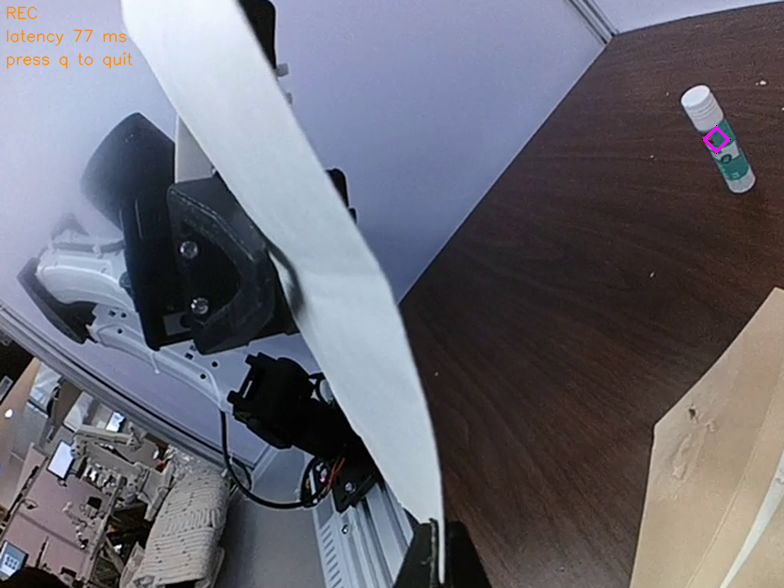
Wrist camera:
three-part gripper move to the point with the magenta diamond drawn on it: right: 19.7cm / up: 8.6cm / forward: 22.3cm
